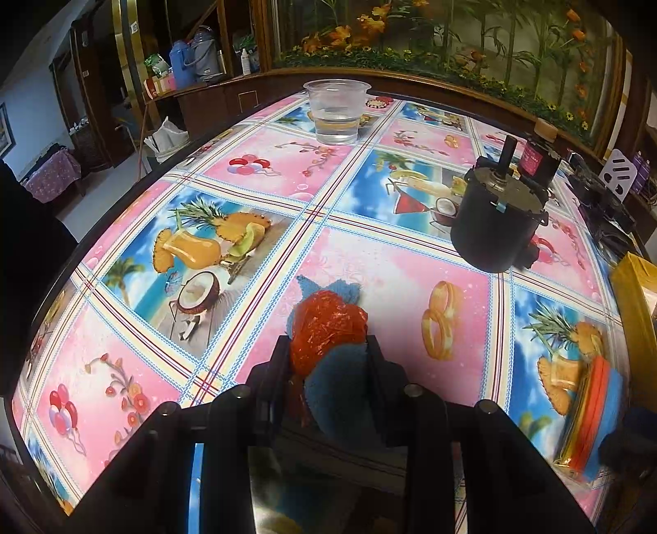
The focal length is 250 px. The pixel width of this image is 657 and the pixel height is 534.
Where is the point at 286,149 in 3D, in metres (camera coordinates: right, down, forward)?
(-0.048, -0.148, 0.265)

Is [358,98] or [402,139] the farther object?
[402,139]

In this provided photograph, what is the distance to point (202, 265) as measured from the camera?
164 millimetres

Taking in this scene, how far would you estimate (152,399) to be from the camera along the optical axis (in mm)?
107

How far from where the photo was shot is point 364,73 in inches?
34.22

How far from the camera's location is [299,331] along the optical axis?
0.106 metres

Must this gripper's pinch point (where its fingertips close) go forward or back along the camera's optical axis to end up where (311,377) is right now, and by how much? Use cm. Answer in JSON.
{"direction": "back", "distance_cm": 3.7}

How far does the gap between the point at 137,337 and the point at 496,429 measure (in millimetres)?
191

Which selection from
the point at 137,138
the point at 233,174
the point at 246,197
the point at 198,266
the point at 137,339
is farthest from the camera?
the point at 137,138

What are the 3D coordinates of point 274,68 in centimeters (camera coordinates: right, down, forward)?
(-28.6, -112.3, 100.2)

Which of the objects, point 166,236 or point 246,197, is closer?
point 166,236

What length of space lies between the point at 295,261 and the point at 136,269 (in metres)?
0.132

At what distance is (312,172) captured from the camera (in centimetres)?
23.3

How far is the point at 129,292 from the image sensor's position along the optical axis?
0.147m

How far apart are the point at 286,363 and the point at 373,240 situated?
0.361 feet

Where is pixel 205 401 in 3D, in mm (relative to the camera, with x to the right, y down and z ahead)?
(-65, 66, 111)

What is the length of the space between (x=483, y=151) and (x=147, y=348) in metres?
0.438

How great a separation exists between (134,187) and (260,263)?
231mm

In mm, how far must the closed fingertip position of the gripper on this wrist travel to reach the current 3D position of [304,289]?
37

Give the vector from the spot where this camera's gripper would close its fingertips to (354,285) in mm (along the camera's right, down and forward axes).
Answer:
(17, -29, 23)

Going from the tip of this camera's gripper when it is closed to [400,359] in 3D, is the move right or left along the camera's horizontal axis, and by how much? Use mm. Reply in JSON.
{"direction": "right", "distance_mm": 39}

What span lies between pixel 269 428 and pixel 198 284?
0.393 feet

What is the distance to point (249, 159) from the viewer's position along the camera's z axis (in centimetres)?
24.8

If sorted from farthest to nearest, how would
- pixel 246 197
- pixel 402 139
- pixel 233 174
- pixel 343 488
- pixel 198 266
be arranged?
pixel 402 139 → pixel 233 174 → pixel 246 197 → pixel 198 266 → pixel 343 488

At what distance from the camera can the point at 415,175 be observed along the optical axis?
231 millimetres

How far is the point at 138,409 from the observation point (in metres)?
0.101

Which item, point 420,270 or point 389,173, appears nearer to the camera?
point 420,270
